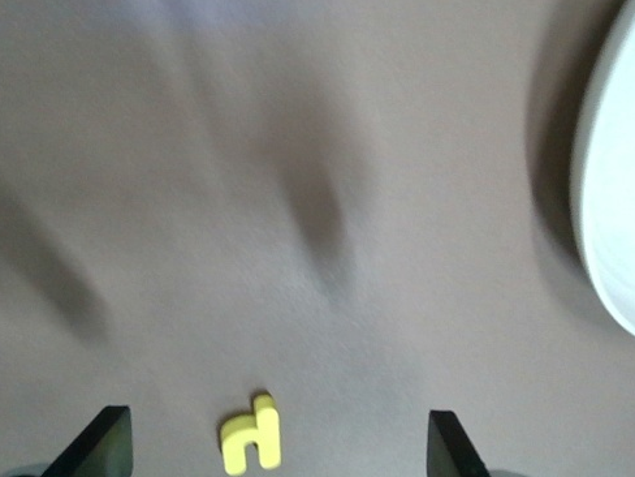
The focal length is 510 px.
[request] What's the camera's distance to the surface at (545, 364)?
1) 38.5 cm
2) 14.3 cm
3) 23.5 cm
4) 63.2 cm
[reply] 3
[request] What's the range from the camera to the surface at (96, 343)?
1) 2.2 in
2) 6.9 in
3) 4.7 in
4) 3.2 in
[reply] 2
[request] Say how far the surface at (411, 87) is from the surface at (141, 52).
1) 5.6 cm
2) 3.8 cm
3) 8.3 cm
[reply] 3
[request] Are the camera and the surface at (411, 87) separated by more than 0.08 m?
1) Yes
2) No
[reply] 1
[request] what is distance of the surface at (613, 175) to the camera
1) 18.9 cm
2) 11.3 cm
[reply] 1
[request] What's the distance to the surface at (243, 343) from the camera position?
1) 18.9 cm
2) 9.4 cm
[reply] 1
